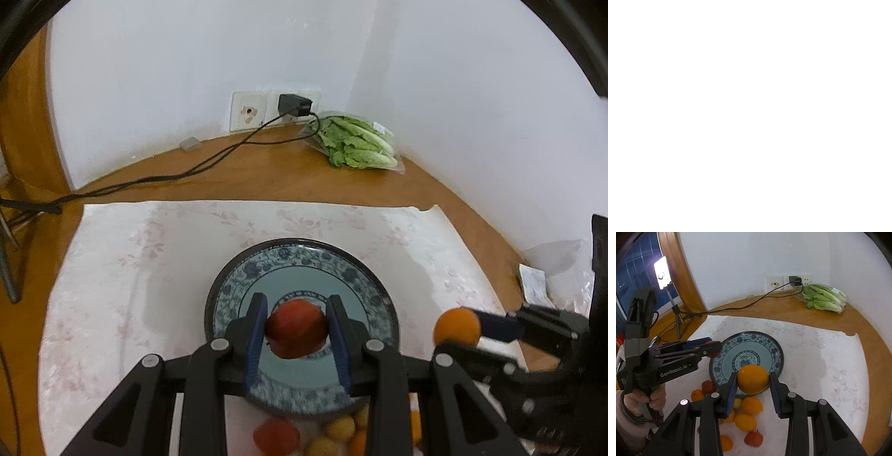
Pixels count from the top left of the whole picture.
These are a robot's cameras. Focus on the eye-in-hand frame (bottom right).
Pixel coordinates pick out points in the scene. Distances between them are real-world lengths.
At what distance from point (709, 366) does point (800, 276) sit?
1.897 ft

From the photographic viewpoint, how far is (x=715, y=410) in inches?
2.35

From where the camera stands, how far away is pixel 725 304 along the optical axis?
1.636 ft

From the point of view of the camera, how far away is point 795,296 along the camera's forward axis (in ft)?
1.41

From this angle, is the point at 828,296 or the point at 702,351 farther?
the point at 828,296

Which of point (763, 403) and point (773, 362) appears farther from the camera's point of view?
point (773, 362)

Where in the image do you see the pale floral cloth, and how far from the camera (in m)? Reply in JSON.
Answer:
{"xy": [823, 363], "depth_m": 0.208}

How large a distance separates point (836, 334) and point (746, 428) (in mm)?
329

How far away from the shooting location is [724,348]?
0.28 metres

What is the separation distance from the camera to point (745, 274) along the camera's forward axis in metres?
0.41

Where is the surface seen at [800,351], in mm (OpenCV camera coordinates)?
(114, 8, 243)

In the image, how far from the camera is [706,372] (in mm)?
253

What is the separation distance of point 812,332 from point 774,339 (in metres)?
0.12

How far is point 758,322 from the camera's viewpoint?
0.34 m

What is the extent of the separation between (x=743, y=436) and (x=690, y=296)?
56.8 centimetres

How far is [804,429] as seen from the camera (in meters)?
0.04

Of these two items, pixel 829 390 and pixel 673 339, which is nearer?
pixel 829 390

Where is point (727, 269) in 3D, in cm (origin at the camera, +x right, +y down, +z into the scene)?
(-11.7, -35.3, 37.1)

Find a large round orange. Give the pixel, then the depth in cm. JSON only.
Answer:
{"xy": [753, 379], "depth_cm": 10.1}
